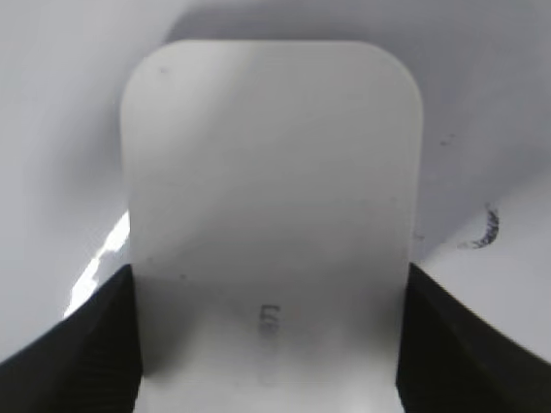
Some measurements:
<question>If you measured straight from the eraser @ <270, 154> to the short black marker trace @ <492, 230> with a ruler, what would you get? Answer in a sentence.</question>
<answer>In the real scene, the eraser @ <270, 154> and the short black marker trace @ <492, 230> are separated by 8.3 centimeters, point to point.</answer>
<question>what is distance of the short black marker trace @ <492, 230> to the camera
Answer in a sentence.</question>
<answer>The short black marker trace @ <492, 230> has a depth from the camera of 14.4 centimeters.</answer>
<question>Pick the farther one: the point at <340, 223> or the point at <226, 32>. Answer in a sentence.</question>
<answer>Given the point at <340, 223> and the point at <226, 32>, the farther one from the lens is the point at <226, 32>.</answer>
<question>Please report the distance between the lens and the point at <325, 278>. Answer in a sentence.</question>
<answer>The depth of the point at <325, 278> is 10.4 centimeters.</answer>
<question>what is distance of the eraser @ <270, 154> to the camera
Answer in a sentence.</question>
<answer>The distance between the lens and the eraser @ <270, 154> is 9.7 centimeters.</answer>
